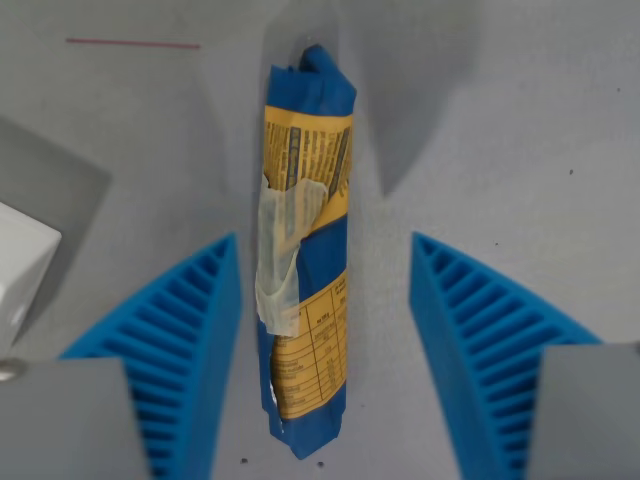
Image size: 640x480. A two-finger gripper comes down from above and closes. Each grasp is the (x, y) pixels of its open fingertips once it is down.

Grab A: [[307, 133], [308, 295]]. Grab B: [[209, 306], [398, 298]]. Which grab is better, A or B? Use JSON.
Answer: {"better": "B", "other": "too_narrow"}

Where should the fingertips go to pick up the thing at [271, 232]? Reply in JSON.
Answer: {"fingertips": [[230, 256], [375, 256]]}

